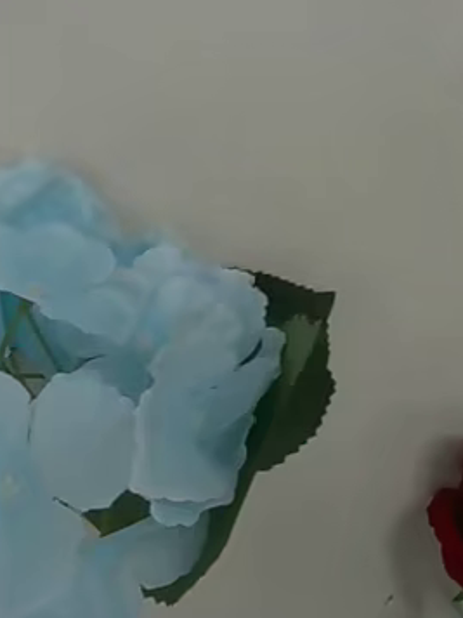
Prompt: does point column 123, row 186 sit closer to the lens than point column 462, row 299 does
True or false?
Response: True

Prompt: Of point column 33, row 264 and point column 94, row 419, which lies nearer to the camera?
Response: Point column 94, row 419

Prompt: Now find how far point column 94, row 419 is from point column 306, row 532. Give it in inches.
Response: 7.0 inches

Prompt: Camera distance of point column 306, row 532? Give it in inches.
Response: 12.2 inches

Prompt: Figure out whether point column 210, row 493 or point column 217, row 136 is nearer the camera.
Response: Point column 210, row 493

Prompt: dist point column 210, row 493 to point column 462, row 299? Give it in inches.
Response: 8.0 inches

